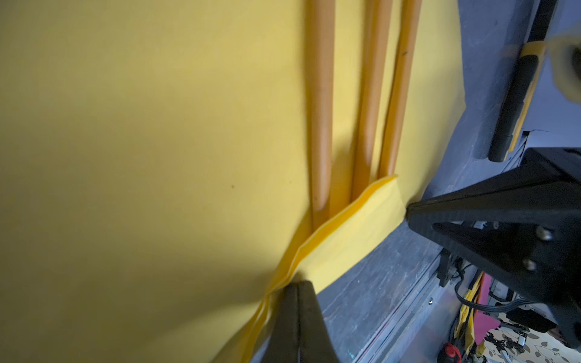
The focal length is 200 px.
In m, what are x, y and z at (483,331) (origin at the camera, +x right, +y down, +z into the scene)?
(0.523, 0.396, 0.564)

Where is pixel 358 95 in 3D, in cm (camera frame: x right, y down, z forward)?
(2.6, -3.1, 8.2)

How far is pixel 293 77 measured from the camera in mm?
61

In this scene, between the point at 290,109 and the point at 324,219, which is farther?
the point at 324,219

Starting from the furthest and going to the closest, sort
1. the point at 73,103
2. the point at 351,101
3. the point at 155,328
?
1. the point at 351,101
2. the point at 155,328
3. the point at 73,103

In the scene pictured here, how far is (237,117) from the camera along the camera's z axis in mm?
56

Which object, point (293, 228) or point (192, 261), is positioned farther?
point (293, 228)

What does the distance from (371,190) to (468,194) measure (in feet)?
0.266

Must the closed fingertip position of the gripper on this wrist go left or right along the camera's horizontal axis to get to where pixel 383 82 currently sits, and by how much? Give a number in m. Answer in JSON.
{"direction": "right", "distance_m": 0.040}

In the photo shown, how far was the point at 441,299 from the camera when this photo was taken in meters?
0.332

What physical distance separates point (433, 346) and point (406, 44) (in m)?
0.555

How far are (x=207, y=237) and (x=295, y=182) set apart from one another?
0.034 meters

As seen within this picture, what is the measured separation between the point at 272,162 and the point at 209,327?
0.059m

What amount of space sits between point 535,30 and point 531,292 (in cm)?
25.5

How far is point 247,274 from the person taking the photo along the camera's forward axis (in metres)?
0.075

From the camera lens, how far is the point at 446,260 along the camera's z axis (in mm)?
260

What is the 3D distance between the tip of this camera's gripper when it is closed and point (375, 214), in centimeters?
5.7

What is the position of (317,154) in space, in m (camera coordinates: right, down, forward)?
(0.008, -0.008, 0.075)

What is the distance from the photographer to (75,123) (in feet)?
0.131

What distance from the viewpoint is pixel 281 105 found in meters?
0.062

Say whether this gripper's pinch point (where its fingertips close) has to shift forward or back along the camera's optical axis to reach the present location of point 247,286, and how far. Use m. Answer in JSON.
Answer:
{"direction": "back", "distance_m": 0.017}

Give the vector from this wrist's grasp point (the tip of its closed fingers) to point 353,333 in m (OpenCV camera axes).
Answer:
(0.046, 0.061, 0.064)

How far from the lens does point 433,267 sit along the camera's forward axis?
0.818ft

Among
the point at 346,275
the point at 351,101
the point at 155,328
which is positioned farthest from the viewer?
the point at 346,275

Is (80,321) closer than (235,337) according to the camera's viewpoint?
Yes

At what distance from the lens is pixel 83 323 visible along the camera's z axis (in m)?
0.050

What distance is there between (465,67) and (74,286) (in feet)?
0.728
